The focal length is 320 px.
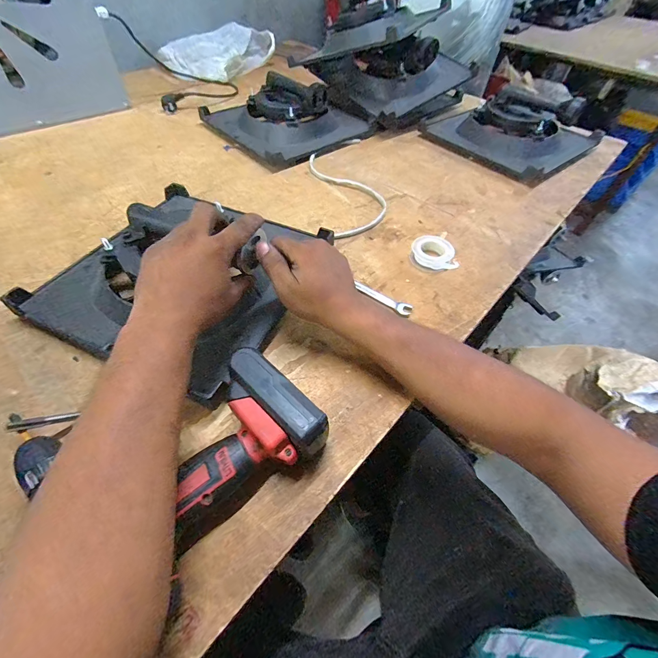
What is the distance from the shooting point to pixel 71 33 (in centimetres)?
66.7

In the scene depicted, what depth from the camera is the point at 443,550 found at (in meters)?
0.436

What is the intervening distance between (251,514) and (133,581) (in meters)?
0.117

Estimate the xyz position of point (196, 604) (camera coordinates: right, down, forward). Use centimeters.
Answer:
(-9.8, 20.5, 23.8)

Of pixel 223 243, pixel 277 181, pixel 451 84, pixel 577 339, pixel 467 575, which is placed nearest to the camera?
pixel 223 243

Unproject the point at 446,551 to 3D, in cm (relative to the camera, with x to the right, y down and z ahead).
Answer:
(16.0, 30.2, 43.4)

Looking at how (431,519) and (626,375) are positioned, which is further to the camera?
(626,375)

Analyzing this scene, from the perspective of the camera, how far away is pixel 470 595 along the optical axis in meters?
0.403

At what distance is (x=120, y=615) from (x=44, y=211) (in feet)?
2.027

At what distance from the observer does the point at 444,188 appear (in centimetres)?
62.5

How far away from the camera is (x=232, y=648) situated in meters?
0.591

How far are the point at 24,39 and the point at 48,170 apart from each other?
0.294 m

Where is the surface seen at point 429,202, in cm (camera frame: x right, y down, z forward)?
(18.6, -23.3, 59.1)

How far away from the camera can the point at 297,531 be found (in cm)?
27.0

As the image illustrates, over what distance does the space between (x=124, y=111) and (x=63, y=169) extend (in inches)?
12.26

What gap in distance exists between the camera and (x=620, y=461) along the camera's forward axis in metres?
0.238

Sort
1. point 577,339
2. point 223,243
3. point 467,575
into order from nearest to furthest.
1. point 223,243
2. point 467,575
3. point 577,339

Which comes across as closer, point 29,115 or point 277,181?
point 277,181

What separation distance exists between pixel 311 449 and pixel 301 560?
2.629 feet

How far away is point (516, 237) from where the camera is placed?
0.535 m

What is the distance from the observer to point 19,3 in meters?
0.600

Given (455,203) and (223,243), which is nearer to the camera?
(223,243)

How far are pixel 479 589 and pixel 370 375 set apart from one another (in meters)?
0.312
